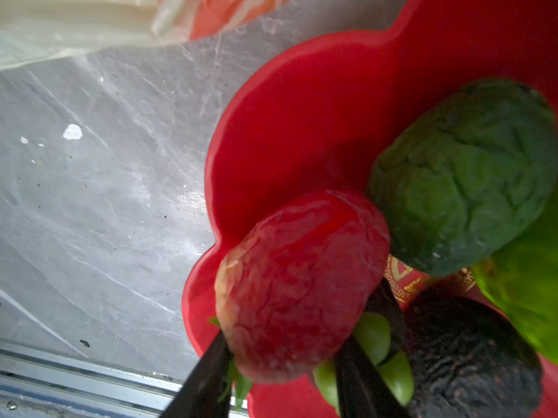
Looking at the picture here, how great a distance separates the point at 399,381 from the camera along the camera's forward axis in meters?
0.090

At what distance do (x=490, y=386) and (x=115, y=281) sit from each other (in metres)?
0.228

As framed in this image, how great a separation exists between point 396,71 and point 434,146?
1.07 inches

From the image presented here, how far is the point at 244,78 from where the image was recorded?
11.8 cm

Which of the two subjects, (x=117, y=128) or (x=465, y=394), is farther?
(x=117, y=128)

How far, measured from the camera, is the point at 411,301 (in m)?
0.147

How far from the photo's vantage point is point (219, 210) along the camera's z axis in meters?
0.088

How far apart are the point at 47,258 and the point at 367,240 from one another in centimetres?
23.0

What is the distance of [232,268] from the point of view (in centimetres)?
7.7

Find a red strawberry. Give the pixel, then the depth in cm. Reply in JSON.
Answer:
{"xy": [294, 286], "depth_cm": 7.0}

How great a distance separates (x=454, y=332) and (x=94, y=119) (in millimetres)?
218

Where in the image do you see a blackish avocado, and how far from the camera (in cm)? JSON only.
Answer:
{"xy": [469, 354], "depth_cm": 10.5}

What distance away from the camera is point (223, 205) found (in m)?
0.089

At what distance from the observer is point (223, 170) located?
0.082 metres

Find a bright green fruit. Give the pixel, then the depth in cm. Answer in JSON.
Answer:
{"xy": [556, 275], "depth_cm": 8.2}

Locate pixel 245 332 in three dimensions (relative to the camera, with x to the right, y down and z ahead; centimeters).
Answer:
(-1.0, 3.5, 7.2)

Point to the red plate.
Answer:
(294, 108)

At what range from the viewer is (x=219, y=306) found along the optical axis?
78 millimetres

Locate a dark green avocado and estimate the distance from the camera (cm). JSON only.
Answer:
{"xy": [465, 177], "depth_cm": 7.4}

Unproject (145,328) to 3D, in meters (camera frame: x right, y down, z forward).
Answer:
(-0.108, 0.091, 0.193)

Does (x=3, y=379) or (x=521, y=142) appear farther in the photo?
(x=3, y=379)

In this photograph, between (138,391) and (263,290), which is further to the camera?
(138,391)
